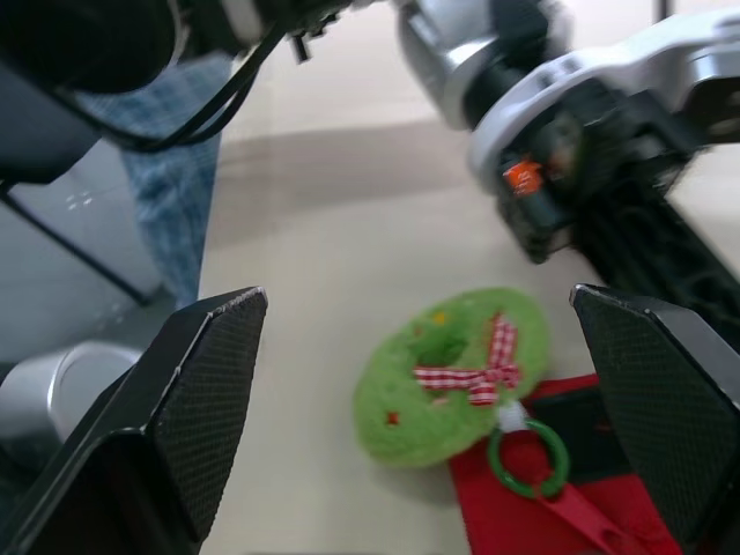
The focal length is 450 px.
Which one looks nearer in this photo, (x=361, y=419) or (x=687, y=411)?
(x=687, y=411)

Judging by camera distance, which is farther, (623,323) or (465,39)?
(465,39)

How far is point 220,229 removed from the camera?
23.6 centimetres

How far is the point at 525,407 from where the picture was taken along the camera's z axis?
154mm

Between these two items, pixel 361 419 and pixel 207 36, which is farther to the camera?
pixel 207 36

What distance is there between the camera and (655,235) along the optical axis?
0.14 meters

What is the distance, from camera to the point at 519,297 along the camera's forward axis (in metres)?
0.17

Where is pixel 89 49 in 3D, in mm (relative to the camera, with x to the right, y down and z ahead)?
(-120, -97, 189)

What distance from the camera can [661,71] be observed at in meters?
0.16

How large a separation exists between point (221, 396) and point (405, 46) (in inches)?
7.31

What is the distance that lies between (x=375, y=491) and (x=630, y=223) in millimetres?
122

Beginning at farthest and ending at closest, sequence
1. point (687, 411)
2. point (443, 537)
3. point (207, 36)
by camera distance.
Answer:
point (207, 36) → point (443, 537) → point (687, 411)

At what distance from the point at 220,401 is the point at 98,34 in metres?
0.19

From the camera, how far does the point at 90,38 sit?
186 millimetres

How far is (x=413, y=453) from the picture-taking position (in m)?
0.14

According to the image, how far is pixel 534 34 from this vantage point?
0.545 ft

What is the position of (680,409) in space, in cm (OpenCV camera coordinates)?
(4.6, 2.0, 6.6)

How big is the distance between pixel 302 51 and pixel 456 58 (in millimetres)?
102

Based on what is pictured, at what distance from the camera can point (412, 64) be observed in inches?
8.17

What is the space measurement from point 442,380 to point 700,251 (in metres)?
0.09

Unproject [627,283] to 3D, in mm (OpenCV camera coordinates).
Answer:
(85, 2, 150)

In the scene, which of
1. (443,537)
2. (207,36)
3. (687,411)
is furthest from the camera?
(207,36)

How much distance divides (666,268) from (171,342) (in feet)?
0.45
